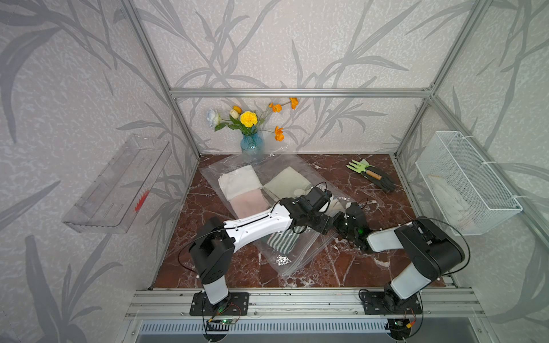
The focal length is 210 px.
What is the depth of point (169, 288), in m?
0.789
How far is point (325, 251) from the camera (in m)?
0.875
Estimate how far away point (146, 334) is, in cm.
70.4
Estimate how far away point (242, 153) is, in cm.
114.9
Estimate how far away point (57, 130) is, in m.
0.518
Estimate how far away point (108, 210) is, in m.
0.629
